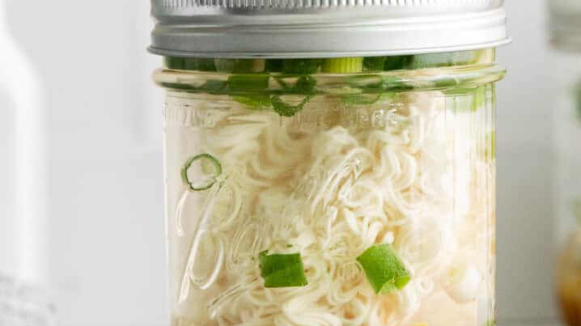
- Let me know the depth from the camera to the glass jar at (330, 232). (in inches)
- ~22.6 inches.
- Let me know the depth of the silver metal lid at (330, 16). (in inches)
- ~22.3 inches.
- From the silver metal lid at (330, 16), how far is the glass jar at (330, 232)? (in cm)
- ~5.5 centimeters.
